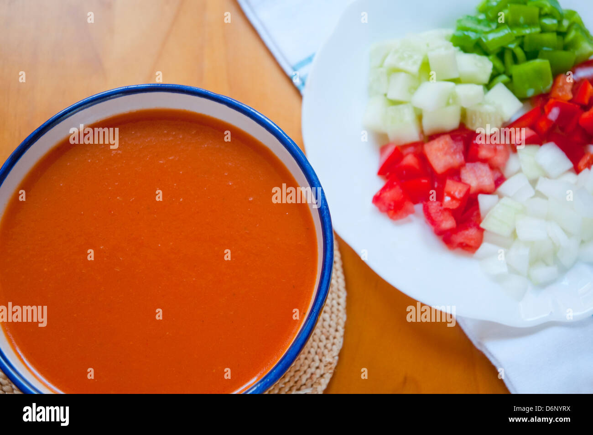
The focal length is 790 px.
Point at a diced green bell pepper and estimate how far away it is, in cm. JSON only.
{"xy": [532, 77], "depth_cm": 38.1}
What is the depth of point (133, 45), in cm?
38.3
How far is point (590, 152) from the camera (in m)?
0.38
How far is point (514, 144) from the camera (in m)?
0.39
